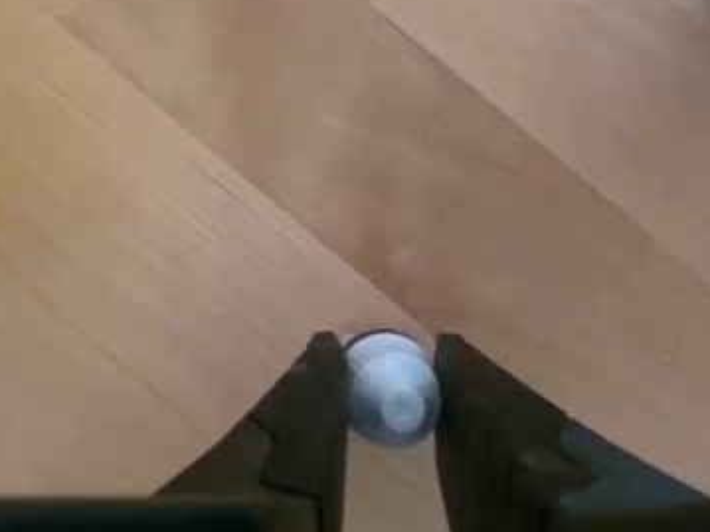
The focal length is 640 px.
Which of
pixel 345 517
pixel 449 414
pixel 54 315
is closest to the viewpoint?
pixel 345 517

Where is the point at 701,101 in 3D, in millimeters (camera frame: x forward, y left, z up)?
(140, -75, 36)

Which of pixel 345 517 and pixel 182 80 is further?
pixel 182 80

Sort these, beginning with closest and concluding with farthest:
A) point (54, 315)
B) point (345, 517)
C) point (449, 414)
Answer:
point (345, 517) < point (449, 414) < point (54, 315)

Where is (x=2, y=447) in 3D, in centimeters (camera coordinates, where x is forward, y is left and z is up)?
(12.6, 7.1, -3.7)

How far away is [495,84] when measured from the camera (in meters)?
0.138

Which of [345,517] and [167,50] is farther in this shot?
[167,50]

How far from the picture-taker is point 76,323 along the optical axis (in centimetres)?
12.9

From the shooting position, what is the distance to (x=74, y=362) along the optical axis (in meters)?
0.128

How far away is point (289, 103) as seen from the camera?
135 mm

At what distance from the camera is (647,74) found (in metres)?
0.140

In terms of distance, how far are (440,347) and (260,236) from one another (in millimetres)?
51

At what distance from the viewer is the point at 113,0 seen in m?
0.135

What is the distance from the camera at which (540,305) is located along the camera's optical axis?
0.134 metres

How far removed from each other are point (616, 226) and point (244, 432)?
99 mm

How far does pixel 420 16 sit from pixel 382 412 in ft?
0.295

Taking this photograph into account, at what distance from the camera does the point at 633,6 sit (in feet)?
0.463

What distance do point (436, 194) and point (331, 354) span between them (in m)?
0.055

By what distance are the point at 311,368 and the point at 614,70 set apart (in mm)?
100

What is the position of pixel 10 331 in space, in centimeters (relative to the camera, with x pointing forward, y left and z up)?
(12.8, 7.0, -1.3)

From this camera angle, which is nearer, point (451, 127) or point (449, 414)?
point (449, 414)

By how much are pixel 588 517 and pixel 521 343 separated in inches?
3.33

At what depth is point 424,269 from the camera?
0.439 feet
